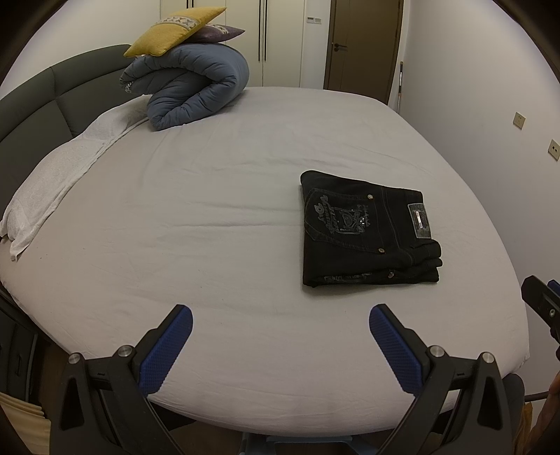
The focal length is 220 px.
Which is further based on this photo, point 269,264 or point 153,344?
point 269,264

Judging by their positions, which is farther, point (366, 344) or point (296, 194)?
point (296, 194)

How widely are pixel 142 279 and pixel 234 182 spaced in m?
0.282

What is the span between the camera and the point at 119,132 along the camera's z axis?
2.577 feet

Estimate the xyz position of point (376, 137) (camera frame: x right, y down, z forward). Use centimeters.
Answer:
(34.9, -37.8, 65.9)

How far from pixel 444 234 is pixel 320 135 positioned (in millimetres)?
476

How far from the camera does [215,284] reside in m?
0.303

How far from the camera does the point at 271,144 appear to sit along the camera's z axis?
0.581 metres

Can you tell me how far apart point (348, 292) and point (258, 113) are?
0.802 meters

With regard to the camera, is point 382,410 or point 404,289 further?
point 404,289

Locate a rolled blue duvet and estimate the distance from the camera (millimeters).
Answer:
(192, 91), 715 millimeters

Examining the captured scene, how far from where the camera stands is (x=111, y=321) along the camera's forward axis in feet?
0.812

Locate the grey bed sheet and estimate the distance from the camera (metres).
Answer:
(209, 228), 0.371 metres

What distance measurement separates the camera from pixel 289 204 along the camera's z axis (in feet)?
1.353

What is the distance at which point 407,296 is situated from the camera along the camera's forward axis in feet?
0.954

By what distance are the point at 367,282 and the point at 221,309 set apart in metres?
0.212

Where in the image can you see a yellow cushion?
[172,29]

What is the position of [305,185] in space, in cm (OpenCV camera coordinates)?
(4.9, -10.8, 40.6)

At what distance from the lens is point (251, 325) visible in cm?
26.6

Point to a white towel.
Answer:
(63,174)

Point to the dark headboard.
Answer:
(42, 98)

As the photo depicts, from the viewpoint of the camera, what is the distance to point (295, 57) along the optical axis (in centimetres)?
164.6
